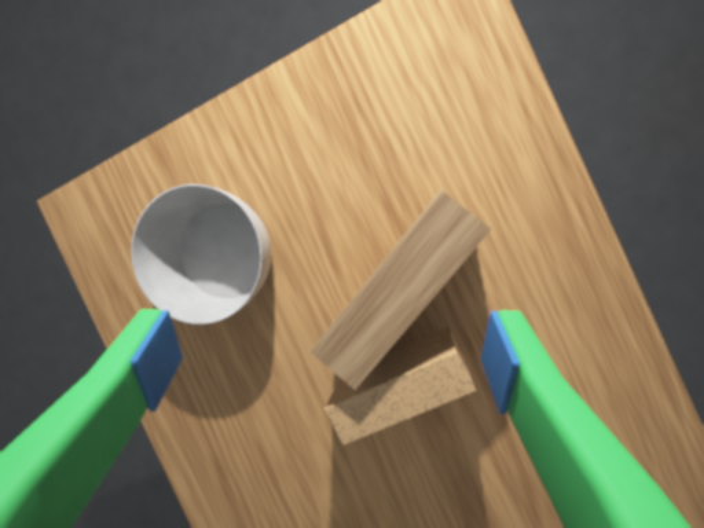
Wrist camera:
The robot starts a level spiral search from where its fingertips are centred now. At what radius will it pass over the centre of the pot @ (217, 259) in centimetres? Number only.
18.5
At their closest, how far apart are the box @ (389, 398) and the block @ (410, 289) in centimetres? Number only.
1.0
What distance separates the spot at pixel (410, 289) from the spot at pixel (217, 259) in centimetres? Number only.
24.1
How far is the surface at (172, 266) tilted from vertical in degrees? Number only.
19
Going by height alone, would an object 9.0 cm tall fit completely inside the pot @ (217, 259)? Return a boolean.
false
